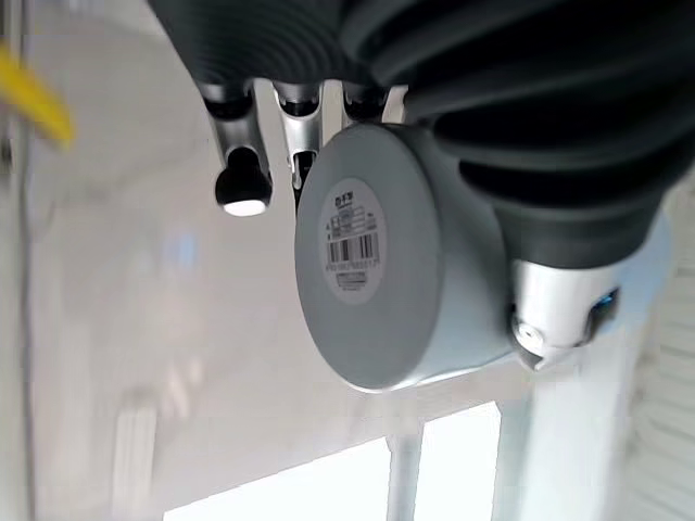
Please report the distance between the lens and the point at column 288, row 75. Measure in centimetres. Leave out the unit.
7.9

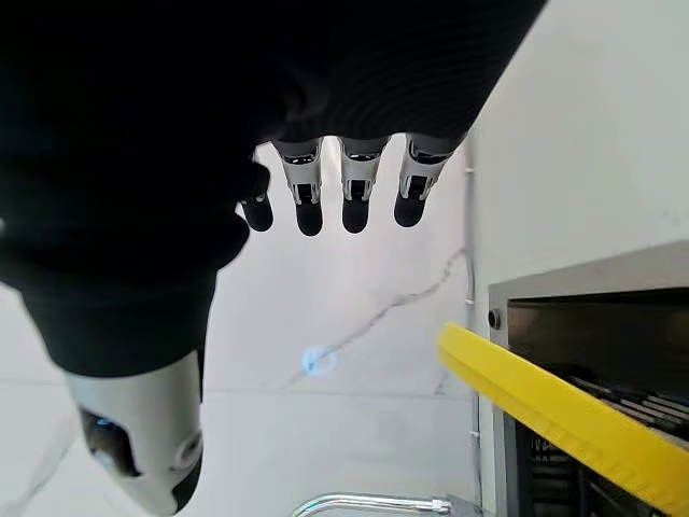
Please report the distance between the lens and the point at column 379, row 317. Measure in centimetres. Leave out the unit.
57.0

